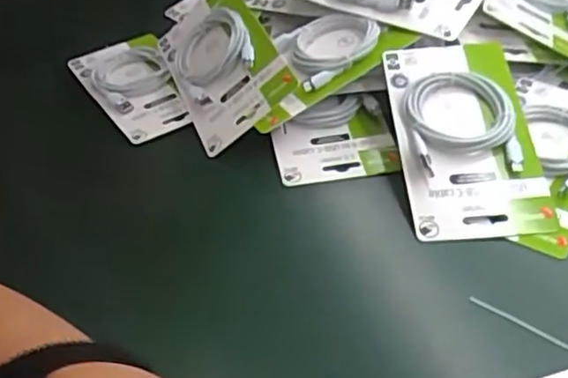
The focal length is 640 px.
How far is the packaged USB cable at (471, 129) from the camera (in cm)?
49.6
